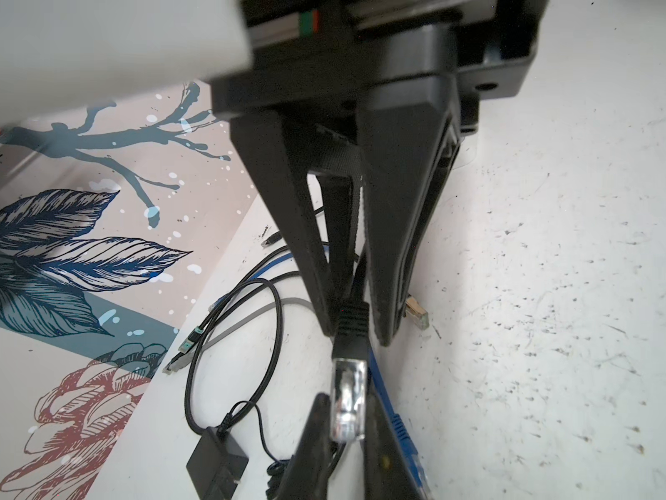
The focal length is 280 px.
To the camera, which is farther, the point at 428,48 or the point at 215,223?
the point at 215,223

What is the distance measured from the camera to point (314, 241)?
0.315 feet

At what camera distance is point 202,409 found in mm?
346

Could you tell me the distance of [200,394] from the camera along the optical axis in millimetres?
368

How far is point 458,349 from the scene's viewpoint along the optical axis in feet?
0.599

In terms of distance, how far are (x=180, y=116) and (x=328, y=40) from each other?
0.706 meters

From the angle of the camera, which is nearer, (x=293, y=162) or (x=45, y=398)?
(x=293, y=162)

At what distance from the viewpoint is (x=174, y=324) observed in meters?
0.573

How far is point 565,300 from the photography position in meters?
0.157

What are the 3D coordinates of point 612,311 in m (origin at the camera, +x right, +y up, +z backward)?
(0.146, -0.030, -0.141)

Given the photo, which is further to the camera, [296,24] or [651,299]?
[651,299]

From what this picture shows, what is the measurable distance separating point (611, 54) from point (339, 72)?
11.96 inches

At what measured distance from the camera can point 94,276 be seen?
0.506 metres

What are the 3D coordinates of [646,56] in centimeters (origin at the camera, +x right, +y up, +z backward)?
(24.1, 13.9, -20.1)

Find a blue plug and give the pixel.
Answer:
(405,436)

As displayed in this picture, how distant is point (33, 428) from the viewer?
434 millimetres
